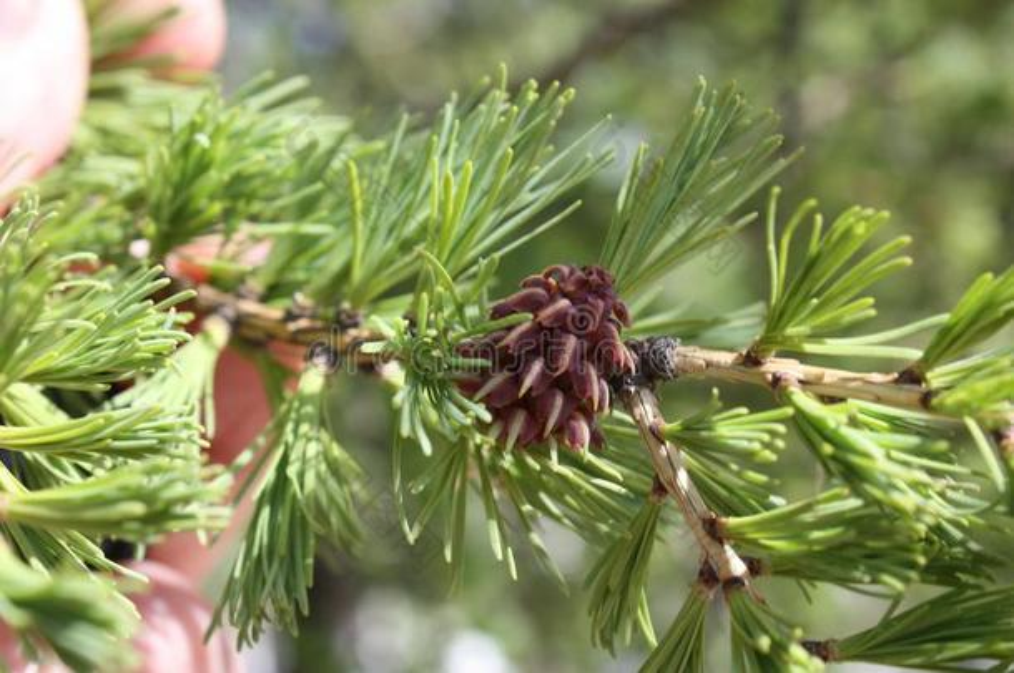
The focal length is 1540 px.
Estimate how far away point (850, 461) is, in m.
0.16
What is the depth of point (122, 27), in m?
0.24
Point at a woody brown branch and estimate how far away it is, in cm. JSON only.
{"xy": [684, 359], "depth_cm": 17.8}
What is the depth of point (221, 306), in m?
0.22
